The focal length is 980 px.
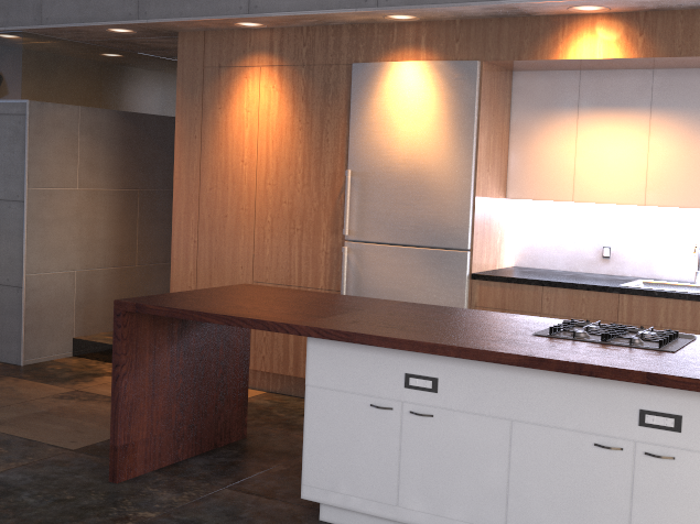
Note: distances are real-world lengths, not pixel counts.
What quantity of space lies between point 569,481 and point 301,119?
382 cm

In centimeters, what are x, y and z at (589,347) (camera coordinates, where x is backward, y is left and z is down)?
(-421, -103, 37)

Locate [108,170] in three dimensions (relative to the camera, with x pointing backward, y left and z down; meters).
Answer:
(-8.60, 2.13, -0.81)

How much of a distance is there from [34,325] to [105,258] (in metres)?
0.94

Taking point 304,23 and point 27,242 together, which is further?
point 27,242

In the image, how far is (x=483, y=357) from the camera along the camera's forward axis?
405 centimetres

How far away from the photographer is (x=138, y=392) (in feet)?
17.1

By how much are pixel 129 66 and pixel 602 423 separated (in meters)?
6.40

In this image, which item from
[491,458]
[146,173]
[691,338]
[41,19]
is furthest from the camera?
[146,173]

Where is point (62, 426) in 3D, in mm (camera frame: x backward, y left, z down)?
(-6178, 1809, 1036)

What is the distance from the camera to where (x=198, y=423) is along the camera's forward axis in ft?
18.6

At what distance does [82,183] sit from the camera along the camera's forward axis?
27.4 ft

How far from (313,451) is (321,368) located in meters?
0.40

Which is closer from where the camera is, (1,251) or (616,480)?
(616,480)

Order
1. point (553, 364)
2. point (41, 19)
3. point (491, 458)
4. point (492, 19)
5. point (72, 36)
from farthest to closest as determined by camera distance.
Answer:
point (72, 36) → point (41, 19) → point (492, 19) → point (491, 458) → point (553, 364)

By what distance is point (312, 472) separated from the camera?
183 inches

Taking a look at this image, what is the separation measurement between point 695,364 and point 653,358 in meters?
0.17

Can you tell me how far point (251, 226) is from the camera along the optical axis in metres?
7.33

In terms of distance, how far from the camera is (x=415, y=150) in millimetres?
6540

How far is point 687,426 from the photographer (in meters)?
3.76

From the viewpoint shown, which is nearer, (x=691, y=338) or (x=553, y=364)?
(x=553, y=364)

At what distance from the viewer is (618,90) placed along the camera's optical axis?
6.45 meters

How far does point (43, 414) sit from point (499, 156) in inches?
138
